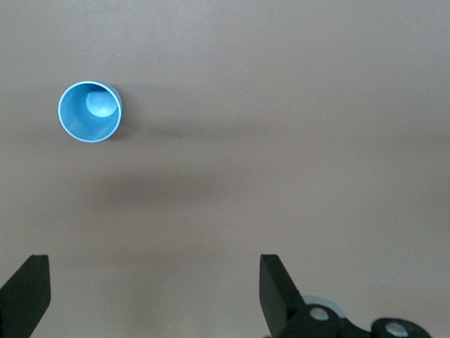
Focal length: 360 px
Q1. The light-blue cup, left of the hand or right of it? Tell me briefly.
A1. From what I can see, left.

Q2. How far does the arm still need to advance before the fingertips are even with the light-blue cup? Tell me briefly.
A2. 387 mm in the pointing direction.

